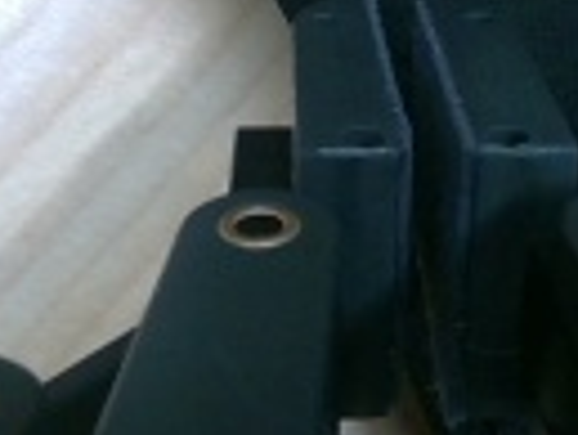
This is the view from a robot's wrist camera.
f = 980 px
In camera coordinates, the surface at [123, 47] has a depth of 12 centimeters.
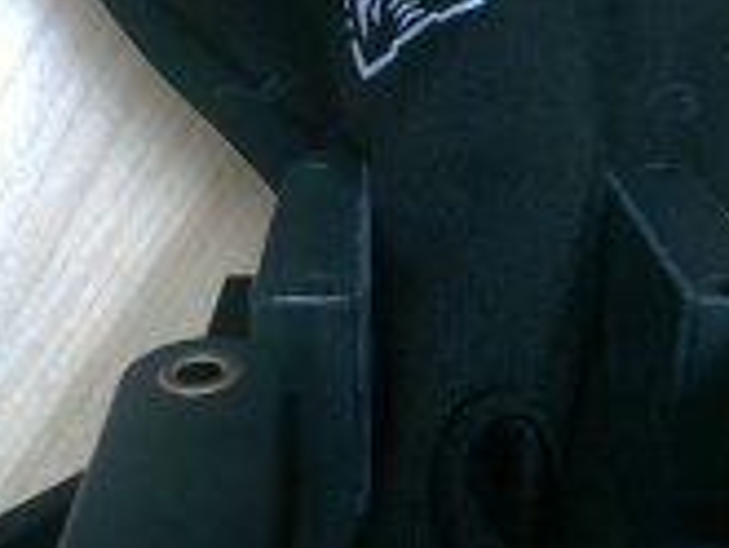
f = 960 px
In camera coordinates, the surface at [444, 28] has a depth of 10 centimeters.
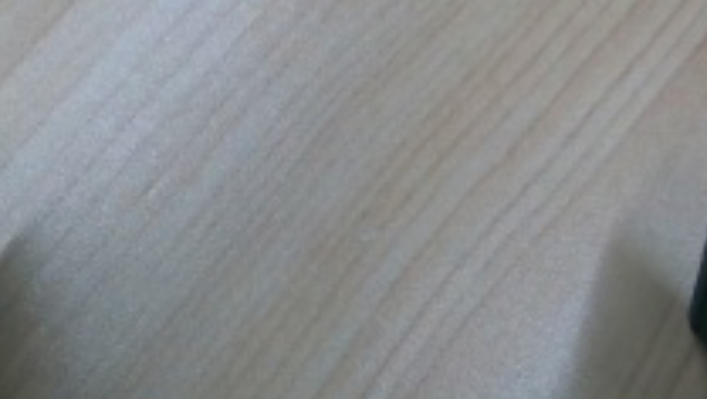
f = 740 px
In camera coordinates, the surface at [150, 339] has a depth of 9 centimeters.
